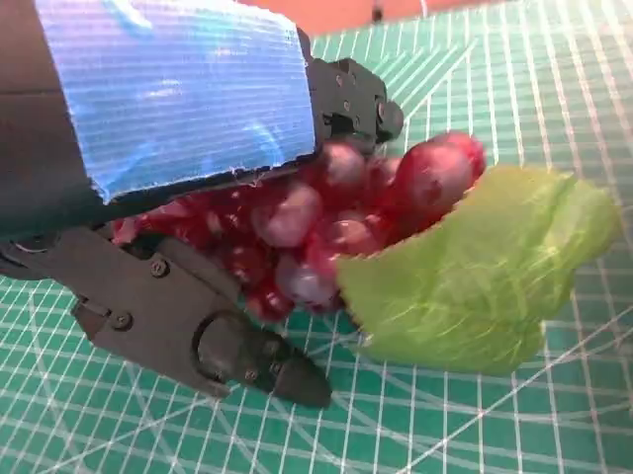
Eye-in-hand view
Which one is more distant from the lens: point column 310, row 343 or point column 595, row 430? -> point column 310, row 343
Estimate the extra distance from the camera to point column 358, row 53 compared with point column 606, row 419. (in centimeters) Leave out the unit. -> 15
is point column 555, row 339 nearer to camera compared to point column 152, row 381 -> yes
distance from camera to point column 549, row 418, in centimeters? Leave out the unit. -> 11
